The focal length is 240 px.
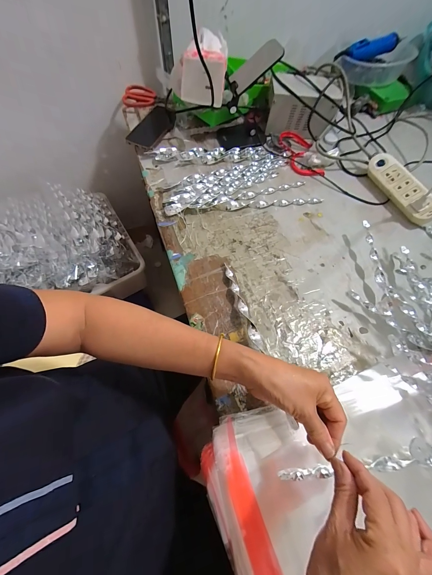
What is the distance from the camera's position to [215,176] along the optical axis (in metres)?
0.56

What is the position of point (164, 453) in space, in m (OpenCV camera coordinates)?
(-0.075, 0.242, 0.354)

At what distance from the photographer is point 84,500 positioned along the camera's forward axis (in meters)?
0.25

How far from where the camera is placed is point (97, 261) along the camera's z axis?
694 mm

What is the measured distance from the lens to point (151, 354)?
294 mm

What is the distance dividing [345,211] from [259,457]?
0.51 metres

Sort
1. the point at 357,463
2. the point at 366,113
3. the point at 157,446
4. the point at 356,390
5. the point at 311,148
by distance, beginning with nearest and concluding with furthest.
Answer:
the point at 357,463
the point at 157,446
the point at 356,390
the point at 311,148
the point at 366,113

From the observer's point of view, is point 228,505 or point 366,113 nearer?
point 228,505

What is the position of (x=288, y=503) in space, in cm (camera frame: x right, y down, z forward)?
(10.8, 31.9, 35.8)

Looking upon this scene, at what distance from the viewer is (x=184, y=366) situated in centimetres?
29.2

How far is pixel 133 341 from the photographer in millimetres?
294

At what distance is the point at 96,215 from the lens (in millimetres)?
755

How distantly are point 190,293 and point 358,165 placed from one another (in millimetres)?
521

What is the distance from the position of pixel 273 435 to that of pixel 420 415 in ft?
0.78

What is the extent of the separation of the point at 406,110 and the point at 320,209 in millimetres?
462

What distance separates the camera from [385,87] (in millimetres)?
663

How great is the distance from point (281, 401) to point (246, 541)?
191mm

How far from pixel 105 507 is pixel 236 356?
0.698ft

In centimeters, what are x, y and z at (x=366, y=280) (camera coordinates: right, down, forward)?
(29.5, -1.4, 47.6)

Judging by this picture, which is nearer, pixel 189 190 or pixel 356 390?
pixel 356 390

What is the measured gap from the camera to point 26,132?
0.60 meters

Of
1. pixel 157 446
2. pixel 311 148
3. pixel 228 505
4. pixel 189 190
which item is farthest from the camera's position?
pixel 311 148

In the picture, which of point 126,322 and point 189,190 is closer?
point 126,322
